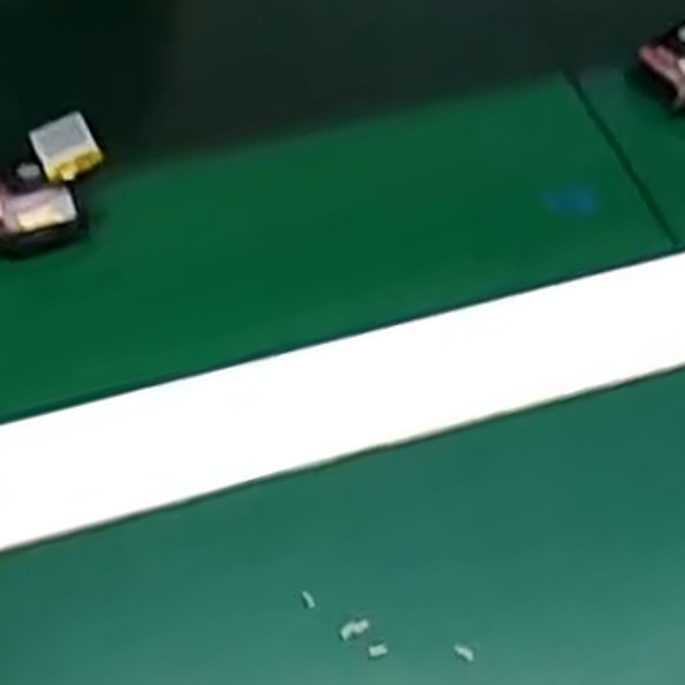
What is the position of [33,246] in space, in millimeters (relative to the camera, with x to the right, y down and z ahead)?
(-100, -31, 440)

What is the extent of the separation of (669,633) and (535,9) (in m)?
0.83

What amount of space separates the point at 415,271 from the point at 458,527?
113mm

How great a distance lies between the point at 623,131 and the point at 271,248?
0.435ft

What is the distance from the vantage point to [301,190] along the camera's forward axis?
0.47 m

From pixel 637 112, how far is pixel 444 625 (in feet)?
0.72

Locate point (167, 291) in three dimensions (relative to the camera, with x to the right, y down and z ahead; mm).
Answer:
(-60, -17, 465)

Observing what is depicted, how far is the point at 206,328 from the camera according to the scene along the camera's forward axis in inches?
18.45

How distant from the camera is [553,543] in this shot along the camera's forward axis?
0.37 m

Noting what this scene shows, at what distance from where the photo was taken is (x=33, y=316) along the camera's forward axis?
1.497ft

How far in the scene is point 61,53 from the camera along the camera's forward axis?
3.406ft

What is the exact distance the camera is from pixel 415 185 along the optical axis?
0.46 metres

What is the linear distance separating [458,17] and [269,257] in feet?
2.40

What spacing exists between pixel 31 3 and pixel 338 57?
0.30 m

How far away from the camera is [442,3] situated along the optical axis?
1.15 m

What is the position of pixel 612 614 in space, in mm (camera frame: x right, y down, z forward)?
(72, 73, 357)

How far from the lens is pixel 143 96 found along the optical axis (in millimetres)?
1091

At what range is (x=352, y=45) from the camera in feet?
3.93
